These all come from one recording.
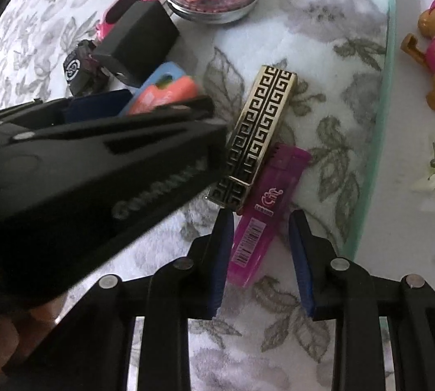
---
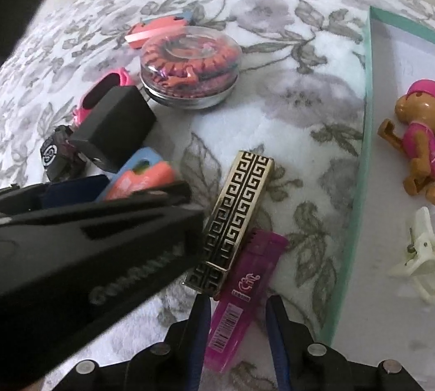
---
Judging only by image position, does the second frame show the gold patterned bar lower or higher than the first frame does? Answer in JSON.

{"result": "lower"}

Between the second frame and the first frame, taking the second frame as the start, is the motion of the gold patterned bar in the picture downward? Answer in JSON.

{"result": "no"}

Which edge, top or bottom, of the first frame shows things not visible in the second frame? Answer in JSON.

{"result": "bottom"}

